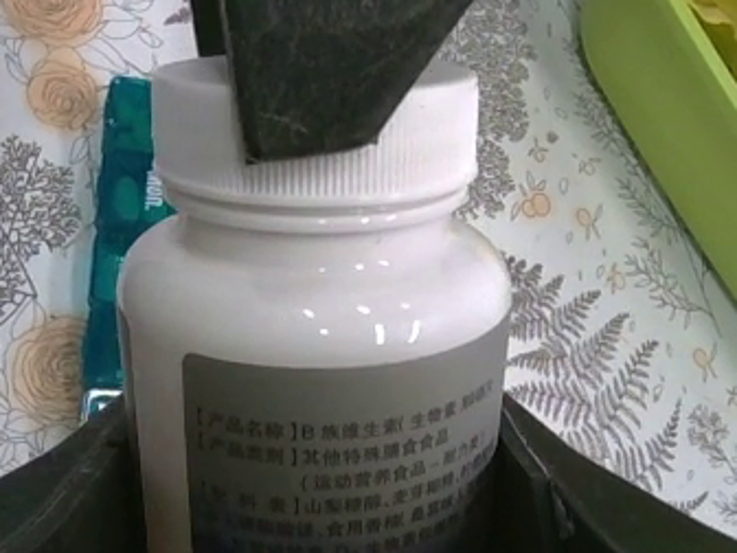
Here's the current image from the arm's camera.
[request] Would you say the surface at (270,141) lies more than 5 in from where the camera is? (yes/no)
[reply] No.
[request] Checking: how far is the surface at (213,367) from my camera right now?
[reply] 3.6 in.
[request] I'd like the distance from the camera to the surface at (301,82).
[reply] 3.1 in.
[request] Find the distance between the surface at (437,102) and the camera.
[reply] 3.6 in.
